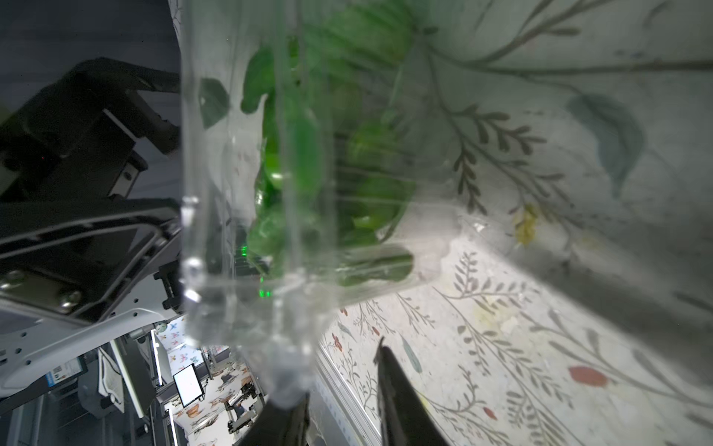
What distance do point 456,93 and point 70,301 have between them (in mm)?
180

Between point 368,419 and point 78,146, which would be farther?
point 368,419

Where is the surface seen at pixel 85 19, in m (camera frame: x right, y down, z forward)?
(-0.430, -0.307, 0.411)

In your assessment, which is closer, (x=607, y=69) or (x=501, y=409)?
(x=607, y=69)

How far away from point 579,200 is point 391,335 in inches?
5.64

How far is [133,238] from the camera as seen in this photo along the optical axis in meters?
0.112

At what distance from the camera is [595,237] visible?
75 mm

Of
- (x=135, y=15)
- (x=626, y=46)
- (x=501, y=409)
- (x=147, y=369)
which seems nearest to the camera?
(x=626, y=46)

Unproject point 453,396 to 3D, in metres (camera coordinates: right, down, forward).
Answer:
(0.065, 0.099, 0.149)

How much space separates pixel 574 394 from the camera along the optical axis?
0.307 feet

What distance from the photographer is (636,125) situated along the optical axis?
0.062 meters

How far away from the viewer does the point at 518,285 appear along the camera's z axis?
98 mm

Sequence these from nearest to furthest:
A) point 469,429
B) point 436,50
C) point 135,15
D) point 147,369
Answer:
point 436,50 < point 469,429 < point 135,15 < point 147,369

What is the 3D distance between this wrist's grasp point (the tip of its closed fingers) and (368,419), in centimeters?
23.9

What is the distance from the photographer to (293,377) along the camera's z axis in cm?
7.6

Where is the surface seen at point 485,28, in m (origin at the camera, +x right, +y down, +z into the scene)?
(0.046, -0.058, 0.081)

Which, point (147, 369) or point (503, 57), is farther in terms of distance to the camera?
point (147, 369)

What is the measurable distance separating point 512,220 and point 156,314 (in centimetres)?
45.5

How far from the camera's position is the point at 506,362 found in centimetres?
11.3

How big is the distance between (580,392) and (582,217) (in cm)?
6.3

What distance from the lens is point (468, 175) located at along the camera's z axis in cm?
10.1

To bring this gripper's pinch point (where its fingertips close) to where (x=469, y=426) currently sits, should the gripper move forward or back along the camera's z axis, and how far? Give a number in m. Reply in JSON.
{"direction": "forward", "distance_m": 0.050}

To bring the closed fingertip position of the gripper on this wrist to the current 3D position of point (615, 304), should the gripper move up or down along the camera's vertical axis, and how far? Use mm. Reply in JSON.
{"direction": "up", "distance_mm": 26}

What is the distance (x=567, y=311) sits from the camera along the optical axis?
87mm

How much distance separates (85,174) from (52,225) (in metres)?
0.070

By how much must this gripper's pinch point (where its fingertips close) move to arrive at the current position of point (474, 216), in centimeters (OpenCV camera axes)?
(5.3, -5.2, 0.9)

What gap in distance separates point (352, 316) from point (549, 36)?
0.211 m
